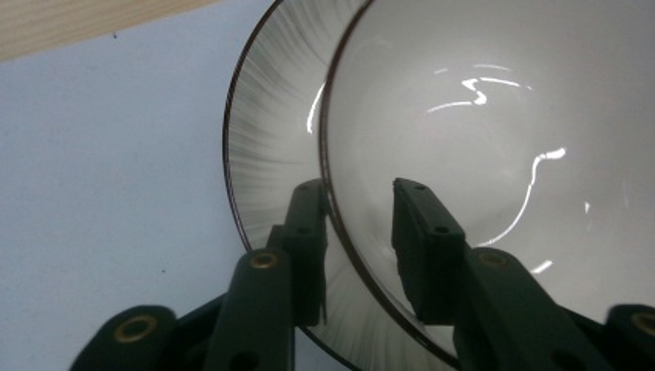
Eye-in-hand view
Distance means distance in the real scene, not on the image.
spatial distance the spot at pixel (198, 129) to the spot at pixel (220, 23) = 5 centimetres
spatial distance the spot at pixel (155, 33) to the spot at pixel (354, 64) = 10 centimetres
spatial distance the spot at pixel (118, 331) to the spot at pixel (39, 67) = 15 centimetres
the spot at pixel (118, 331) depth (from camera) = 6 centimetres
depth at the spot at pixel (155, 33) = 16 centimetres
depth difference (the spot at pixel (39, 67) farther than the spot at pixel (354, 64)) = 2 centimetres
